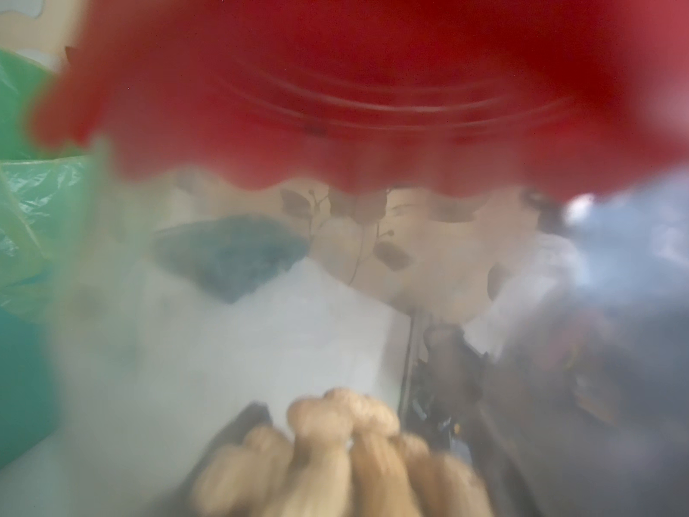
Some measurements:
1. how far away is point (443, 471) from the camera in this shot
6.5 cm
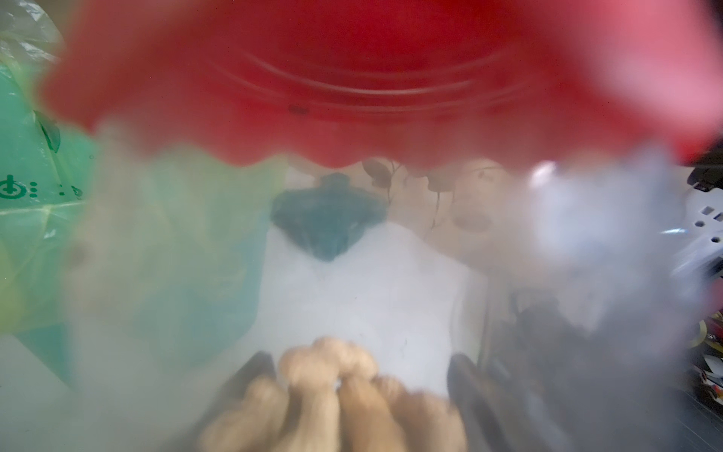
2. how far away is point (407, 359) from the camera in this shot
35.0 cm
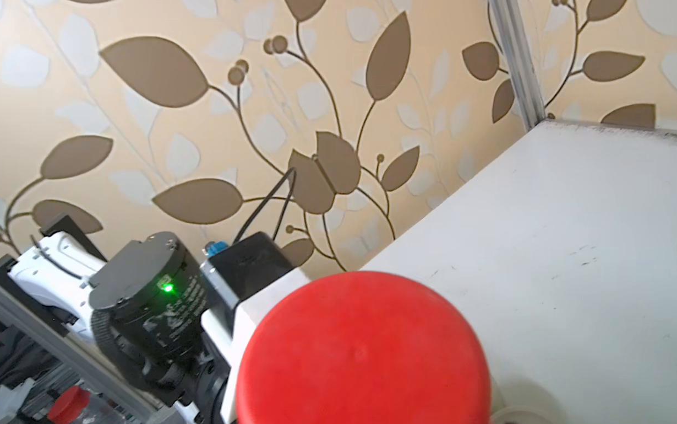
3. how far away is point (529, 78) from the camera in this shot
82.3 cm
